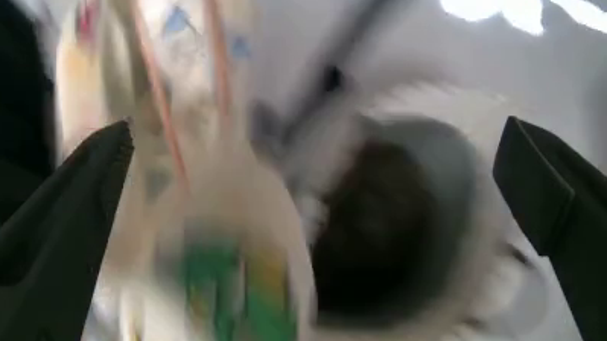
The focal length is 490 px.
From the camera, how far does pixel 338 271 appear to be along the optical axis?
1177 mm

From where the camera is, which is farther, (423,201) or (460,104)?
(423,201)

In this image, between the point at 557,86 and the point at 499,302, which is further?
the point at 557,86

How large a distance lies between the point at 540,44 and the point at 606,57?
22.1 cm

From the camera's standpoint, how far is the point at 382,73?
129.8 centimetres

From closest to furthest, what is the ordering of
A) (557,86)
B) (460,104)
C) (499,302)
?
(499,302), (460,104), (557,86)

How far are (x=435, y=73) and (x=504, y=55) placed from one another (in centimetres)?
23.3

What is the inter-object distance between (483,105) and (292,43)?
1.820ft

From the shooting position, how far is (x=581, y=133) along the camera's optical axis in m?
1.40

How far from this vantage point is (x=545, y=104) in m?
1.39

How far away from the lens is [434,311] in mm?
843

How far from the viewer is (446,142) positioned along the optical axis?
3.338 ft

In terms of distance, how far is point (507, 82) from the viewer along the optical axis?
4.505 feet

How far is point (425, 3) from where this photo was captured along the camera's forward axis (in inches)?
53.45

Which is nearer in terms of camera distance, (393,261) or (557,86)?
(393,261)

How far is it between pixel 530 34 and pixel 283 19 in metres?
0.72

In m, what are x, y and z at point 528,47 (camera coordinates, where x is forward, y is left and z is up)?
(1.406, -0.640, 0.349)

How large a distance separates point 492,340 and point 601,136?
2.087ft

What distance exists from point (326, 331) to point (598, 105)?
3.452ft

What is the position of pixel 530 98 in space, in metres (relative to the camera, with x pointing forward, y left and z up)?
(1.361, -0.620, 0.199)

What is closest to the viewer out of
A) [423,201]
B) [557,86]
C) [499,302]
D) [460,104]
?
[499,302]

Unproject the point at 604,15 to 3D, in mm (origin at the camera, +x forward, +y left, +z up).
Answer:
(1468, -895, 460)

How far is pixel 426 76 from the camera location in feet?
4.30
